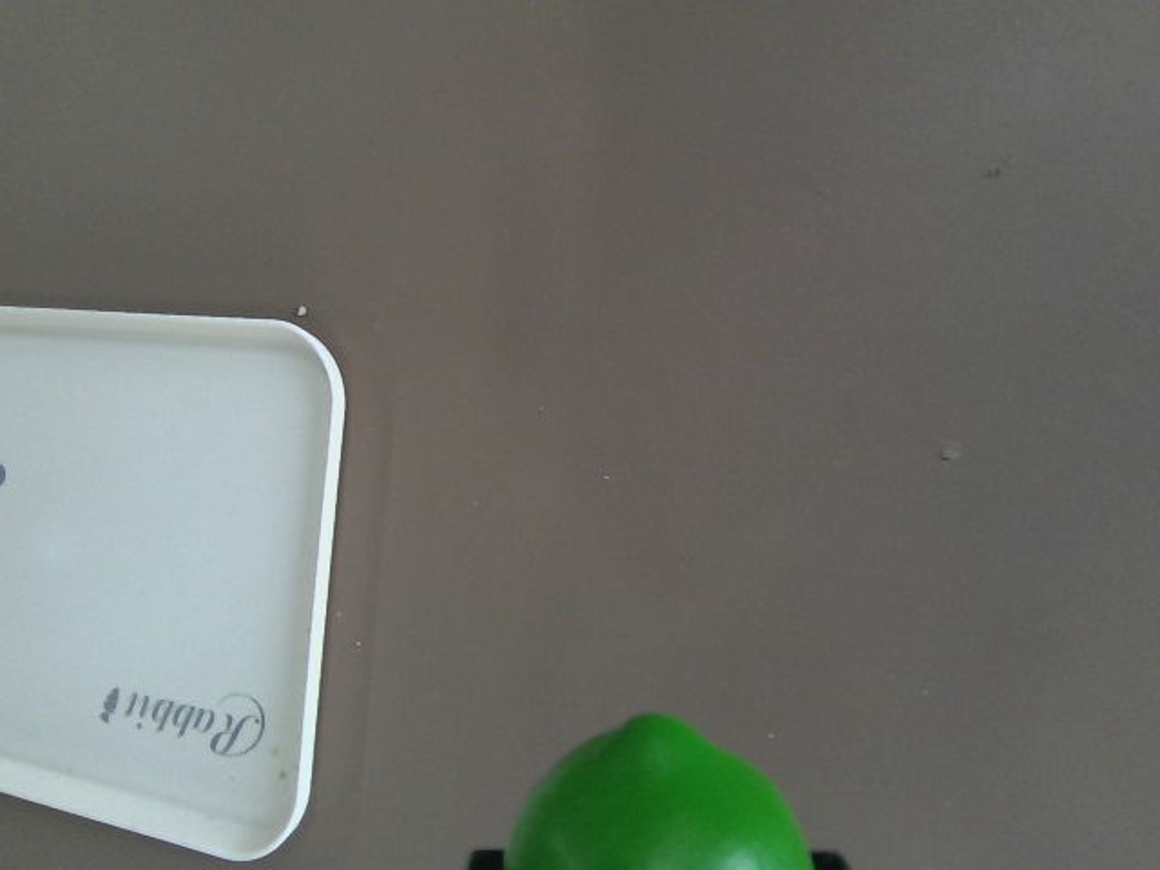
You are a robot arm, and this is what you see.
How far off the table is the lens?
It's 30.0 centimeters up.
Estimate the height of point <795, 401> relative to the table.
It's 0.0 centimeters up.
